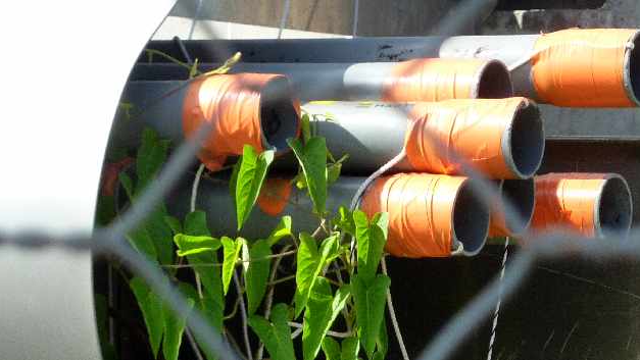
**How far into the scene is the orange taped pipe at <436, 135>, counting from the camera?**
approx. 5.2 ft

**From this vantage point, how far off is the orange tape wrapping at <461, 136>?**
approx. 5.1 ft

**I'd like the distance from the camera to the green vine leaf at <249, 181>.**
approx. 5.1 ft

**Depth to the grey pvc pipe at <422, 47>, please.**
approx. 6.0 ft

**Pick the nearer of the spot at <105, 7> and the spot at <639, 160>.**
the spot at <105, 7>

**How much distance separates the camera from the spot at <211, 145>?**
approx. 5.2 ft

**how far apart the green vine leaf at <249, 181> and the orange taped pipe at <436, 135>**
approx. 0.5 ft

**Distance between the grey pvc pipe at <422, 47> and the orange tape wrapping at <461, 136> please**
approx. 0.9 ft

